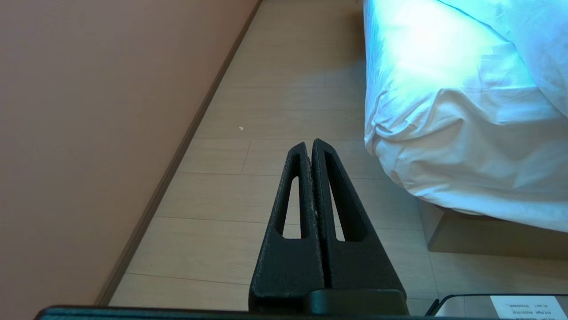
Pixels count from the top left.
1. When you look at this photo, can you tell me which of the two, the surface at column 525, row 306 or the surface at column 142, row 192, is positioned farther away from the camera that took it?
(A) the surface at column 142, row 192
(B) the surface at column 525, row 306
(A) the surface at column 142, row 192
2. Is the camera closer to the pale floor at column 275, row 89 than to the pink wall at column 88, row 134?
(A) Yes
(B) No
(B) No
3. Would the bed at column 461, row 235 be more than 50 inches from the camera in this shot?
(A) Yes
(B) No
(B) No
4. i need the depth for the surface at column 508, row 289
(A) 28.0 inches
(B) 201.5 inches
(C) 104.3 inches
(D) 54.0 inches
(A) 28.0 inches
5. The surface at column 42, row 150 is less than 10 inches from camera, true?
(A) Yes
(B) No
(B) No
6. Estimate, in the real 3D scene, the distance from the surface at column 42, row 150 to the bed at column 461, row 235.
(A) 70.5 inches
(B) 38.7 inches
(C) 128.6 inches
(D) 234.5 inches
(B) 38.7 inches
